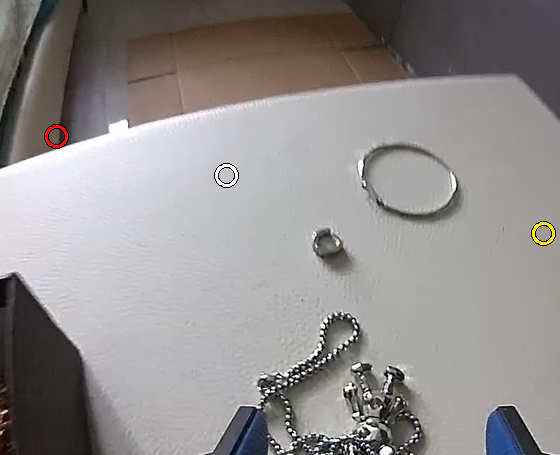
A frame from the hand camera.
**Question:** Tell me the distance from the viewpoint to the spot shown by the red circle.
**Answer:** approx. 740 mm

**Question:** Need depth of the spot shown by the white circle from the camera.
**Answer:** approx. 222 mm

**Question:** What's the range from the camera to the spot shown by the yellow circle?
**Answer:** approx. 204 mm

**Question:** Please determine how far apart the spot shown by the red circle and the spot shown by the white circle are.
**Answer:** approx. 666 mm

